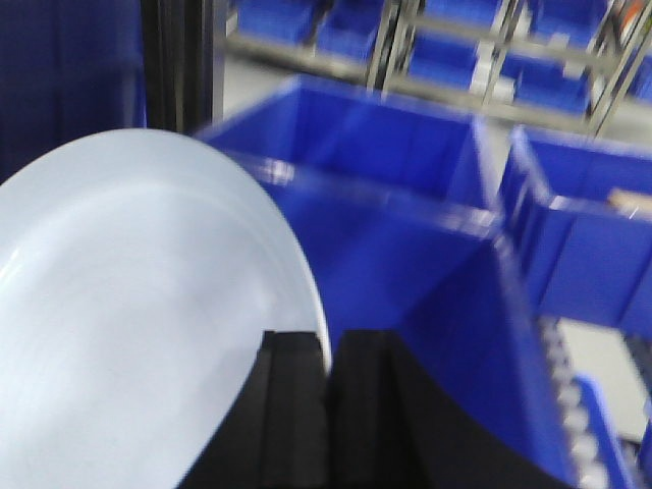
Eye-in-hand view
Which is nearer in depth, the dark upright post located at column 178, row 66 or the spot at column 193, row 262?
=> Going with the spot at column 193, row 262.
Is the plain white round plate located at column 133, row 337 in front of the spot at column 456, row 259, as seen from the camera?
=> yes
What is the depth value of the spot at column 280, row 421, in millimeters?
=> The depth is 86 mm.
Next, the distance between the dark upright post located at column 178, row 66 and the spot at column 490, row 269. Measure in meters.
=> My estimate is 0.518 m.
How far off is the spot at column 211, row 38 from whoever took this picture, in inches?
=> The spot at column 211, row 38 sits about 29.1 in away.
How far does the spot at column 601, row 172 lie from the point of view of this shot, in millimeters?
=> The camera is 837 mm from the spot at column 601, row 172.
